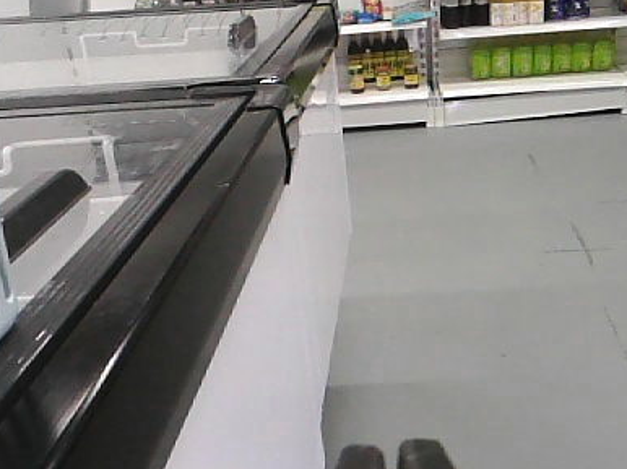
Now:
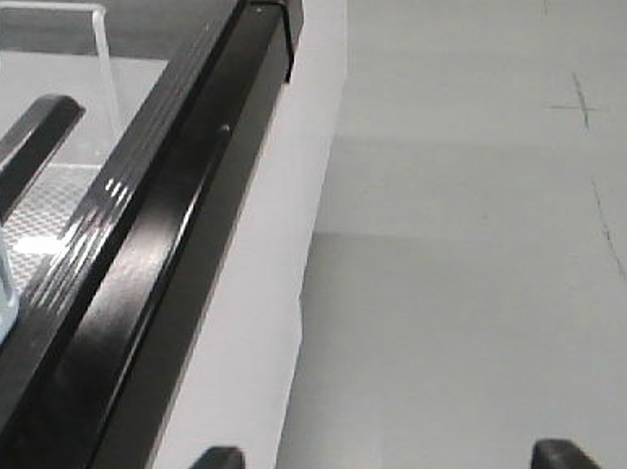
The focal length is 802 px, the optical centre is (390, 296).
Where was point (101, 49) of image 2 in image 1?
[110, 170]
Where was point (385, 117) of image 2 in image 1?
[394, 276]
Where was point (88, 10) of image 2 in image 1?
[98, 141]
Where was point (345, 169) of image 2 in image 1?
[359, 325]
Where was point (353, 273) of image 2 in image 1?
[375, 420]
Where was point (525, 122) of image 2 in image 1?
[530, 267]
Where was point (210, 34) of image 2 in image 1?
[211, 131]
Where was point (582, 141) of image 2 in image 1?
[589, 278]
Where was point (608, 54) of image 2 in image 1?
[601, 202]
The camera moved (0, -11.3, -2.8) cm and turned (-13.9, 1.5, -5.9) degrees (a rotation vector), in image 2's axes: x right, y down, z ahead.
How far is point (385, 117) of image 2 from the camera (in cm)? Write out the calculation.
In image 1: (394, 276)
Lens distortion: small
Corrected for the turn = (394, 276) rotated by (13.9, -1.5, 5.9) degrees = (385, 76)
Disparity in y = 76 - 117 = -41 px
Pixels from centre = 76 - 296 = -220 px
Depth = (focal length * move down - pixels from centre * move ahead) / disparity = (802 * (-11.3) - (-220) * (-2.8)) / (-41) = (-9062.6 - 616) / (-41) = -9678.6 / (-41) = 236.1 cm
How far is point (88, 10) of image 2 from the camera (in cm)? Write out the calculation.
In image 1: (98, 141)
Lens distortion: small
Corrected for the turn = (98, 141) rotated by (13.9, -1.5, 5.9) degrees = (77, -112)
Disparity in y = -112 - 10 = -122 px
Pixels from centre = -112 - 296 = -408 px
Depth = (focal length * move down - pixels from centre * move ahead) / disparity = (802 * (-11.3) - (-408) * (-2.8)) / (-122) = (-9062.6 - 1142.4) / (-122) = -10205 / (-122) = 83.6 cm
